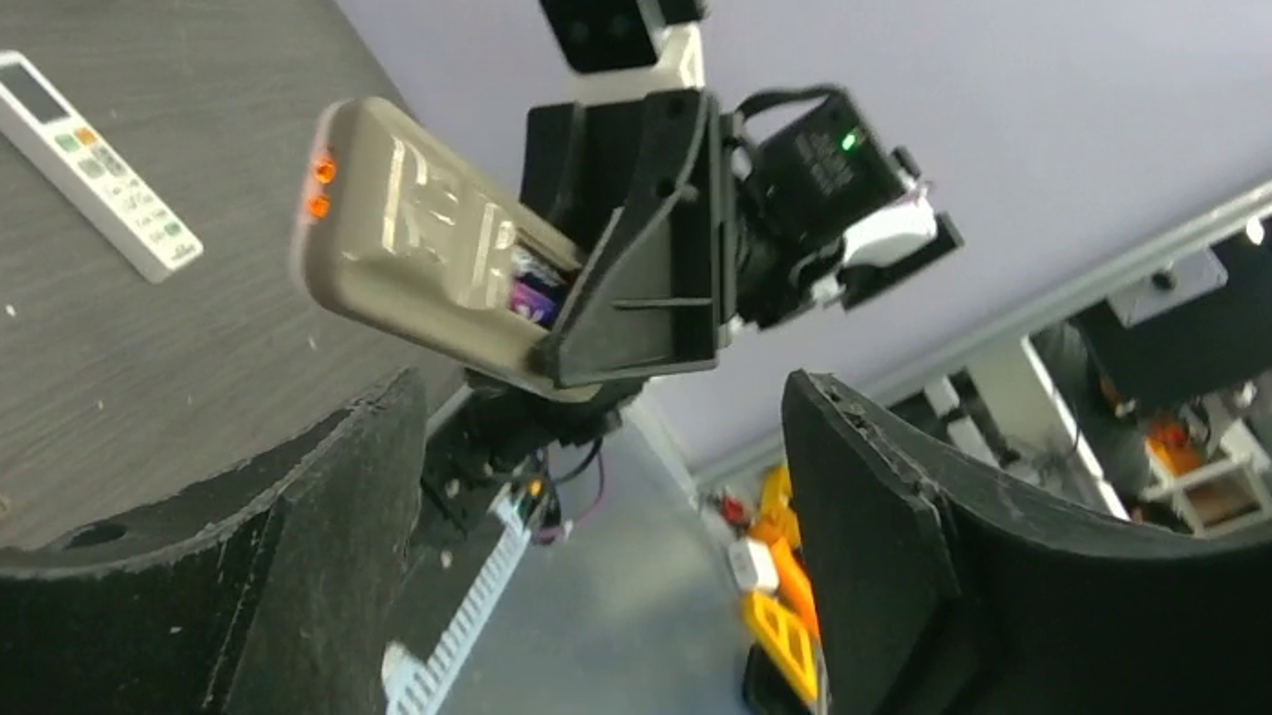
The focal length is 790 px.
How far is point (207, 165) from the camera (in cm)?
55.8
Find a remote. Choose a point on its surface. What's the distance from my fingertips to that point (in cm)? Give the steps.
Where the fingertips would meet: pixel (615, 375), depth ~ 14.9 cm
Remote: pixel (0, 79), depth ~ 43.2 cm
Ahead = object depth - fingertip depth = 43.2 - 14.9 = 28.3 cm
Right of the fingertips ~ -34.7 cm
Down from the fingertips ~ -12.8 cm
Total distance = sqrt(ahead**2 + right**2 + down**2) = sqrt(28.3**2 + (-34.7)**2 + (-12.8)**2) = 46.6 cm
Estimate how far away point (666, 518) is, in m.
0.86
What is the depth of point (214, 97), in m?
0.60
